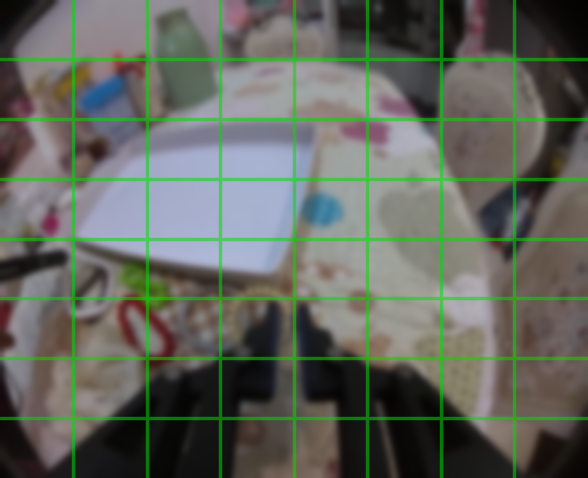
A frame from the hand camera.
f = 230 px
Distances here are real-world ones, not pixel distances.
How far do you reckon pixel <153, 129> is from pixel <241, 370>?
53.5 centimetres.

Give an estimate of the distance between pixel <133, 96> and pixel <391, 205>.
53.9 centimetres.

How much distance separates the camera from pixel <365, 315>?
15.3 centimetres.

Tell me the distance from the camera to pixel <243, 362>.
7.1 centimetres.

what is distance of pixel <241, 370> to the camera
7.1 centimetres.

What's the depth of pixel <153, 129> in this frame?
39.4 centimetres.

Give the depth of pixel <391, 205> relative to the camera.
20.5 centimetres.

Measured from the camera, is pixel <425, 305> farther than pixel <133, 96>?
No.

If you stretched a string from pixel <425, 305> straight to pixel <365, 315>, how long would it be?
5.2 centimetres.

